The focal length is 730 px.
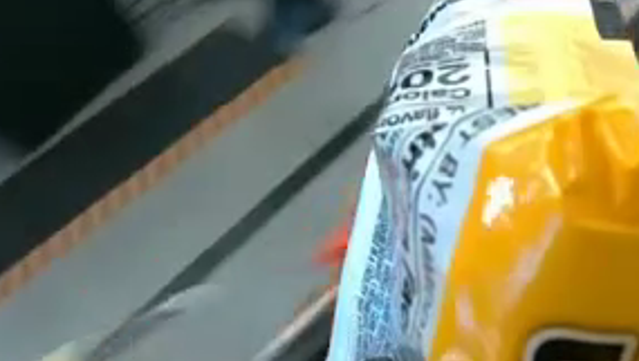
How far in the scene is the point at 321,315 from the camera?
0.402 metres

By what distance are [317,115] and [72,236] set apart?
2.470ft

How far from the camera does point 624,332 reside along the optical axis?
2.10 inches

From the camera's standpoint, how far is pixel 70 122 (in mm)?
2543

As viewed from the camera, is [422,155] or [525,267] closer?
[525,267]

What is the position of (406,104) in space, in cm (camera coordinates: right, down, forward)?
(1.1, -1.0, 9.3)

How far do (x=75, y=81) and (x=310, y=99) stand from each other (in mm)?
852

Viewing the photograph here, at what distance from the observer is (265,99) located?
2.231 m

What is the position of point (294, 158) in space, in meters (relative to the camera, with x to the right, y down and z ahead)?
(-0.058, -0.055, 1.986)

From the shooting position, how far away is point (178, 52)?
2609 millimetres

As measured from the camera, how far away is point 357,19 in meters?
2.353

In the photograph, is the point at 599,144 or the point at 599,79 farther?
the point at 599,79

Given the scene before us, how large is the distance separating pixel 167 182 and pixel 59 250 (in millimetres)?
341

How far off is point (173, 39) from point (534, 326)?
107.25 inches

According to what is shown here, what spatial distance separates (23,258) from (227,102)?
0.725 m

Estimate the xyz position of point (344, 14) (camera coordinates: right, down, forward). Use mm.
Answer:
(89, -521, 2392)

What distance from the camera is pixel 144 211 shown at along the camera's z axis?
2.074 meters

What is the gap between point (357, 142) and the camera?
6.399 ft

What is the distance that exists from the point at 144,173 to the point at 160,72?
496 mm

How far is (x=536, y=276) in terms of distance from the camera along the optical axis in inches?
2.16

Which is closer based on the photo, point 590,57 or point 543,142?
point 543,142
